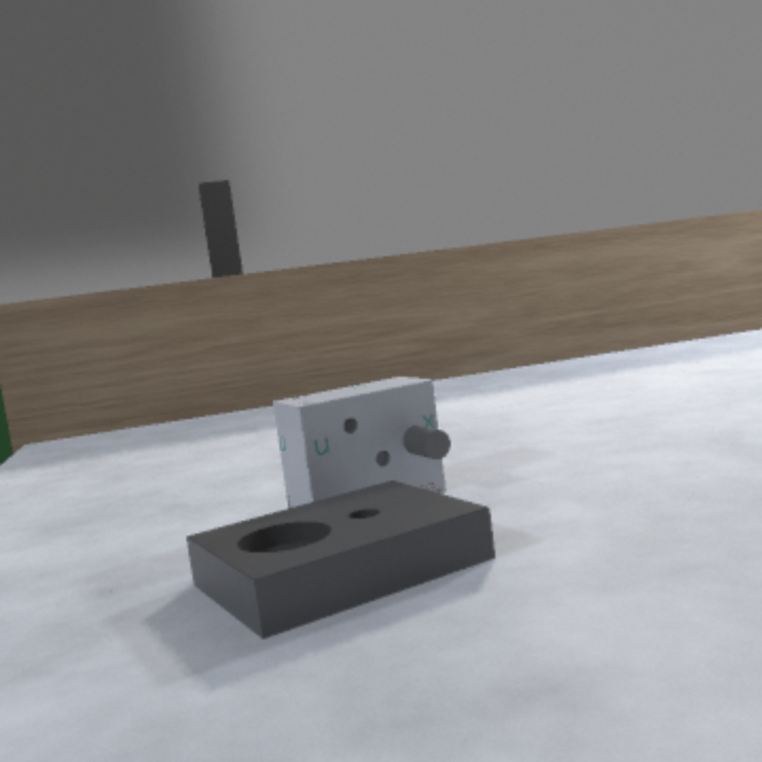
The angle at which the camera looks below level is 7°.
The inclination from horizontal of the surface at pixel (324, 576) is 90°.
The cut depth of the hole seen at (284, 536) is 9 millimetres.
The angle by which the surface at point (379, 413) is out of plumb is 0°.
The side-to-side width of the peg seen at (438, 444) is 16 millimetres.
